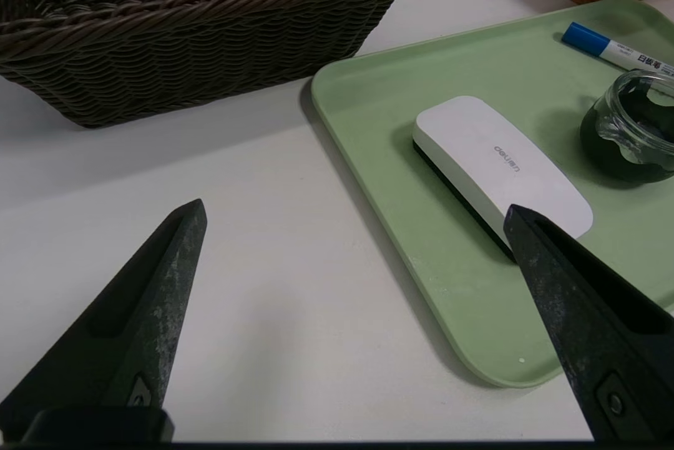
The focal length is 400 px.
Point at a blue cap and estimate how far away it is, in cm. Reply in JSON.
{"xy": [580, 36], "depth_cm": 36.9}
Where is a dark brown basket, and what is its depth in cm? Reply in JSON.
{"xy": [125, 60], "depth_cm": 23.3}
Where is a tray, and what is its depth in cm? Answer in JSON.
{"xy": [505, 63], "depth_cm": 36.1}
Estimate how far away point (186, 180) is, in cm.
27.7
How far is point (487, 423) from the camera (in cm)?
21.5
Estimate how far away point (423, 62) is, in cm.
35.3
